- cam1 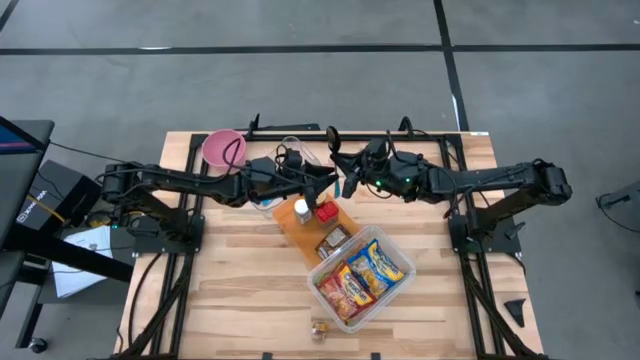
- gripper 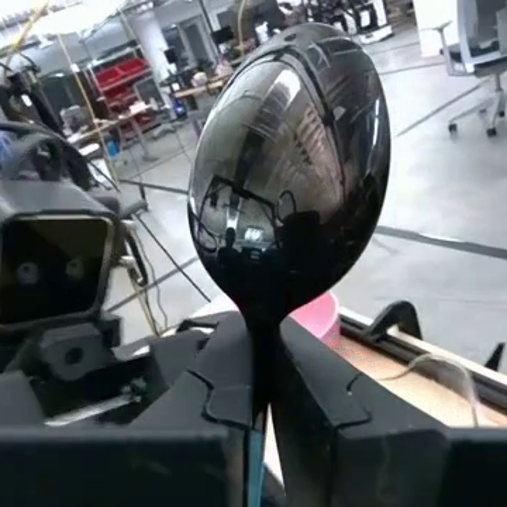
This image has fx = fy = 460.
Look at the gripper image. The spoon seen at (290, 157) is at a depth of 86 millimetres.
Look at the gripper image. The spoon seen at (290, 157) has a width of 49 millimetres.
